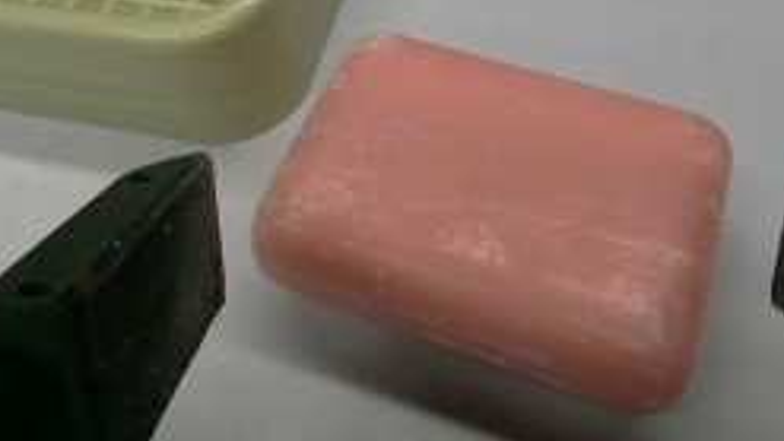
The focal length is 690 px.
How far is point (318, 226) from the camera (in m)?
0.115
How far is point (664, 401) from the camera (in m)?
0.105
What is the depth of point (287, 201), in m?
0.117
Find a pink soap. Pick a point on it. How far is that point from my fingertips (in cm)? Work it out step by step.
Where the fingertips would meet: pixel (494, 204), depth ≈ 11.2 cm
Pink soap: pixel (499, 214), depth ≈ 11.5 cm
Ahead = object depth − fingertip depth = 11.5 − 11.2 = 0.3 cm
Right of the fingertips ≈ 0.1 cm
Down from the fingertips ≈ 0.2 cm
Straight-line distance = √(ahead² + right² + down²) = √(0.3² + 0.1² + 0.2²) = 0.4 cm
